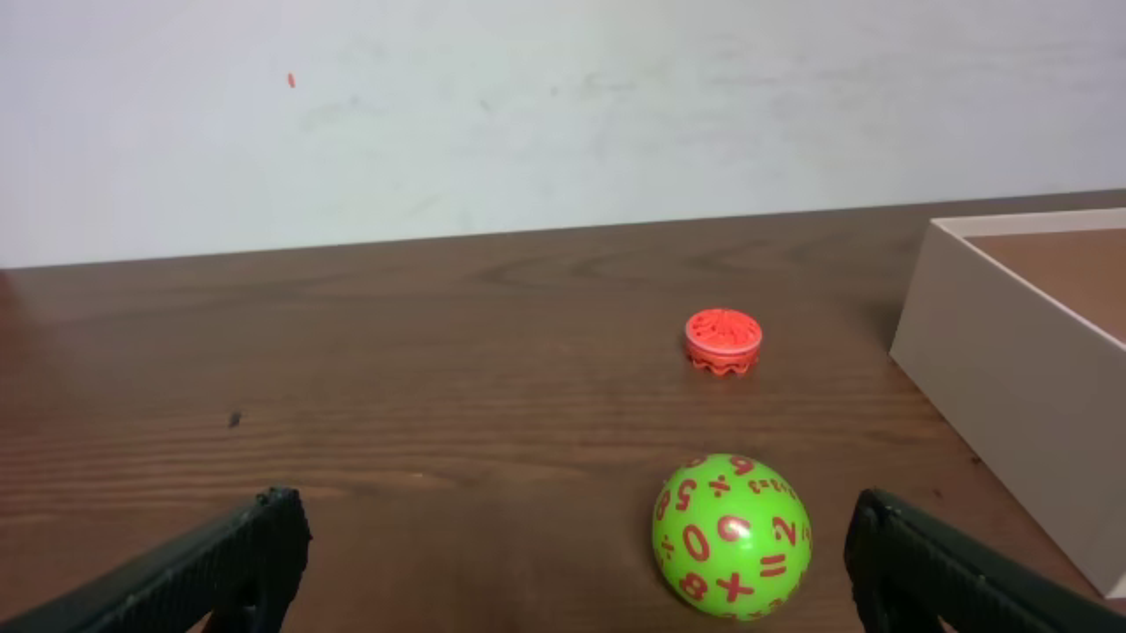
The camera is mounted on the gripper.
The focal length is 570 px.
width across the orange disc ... 4.9 cm
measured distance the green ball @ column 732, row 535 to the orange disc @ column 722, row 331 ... 19.8 cm
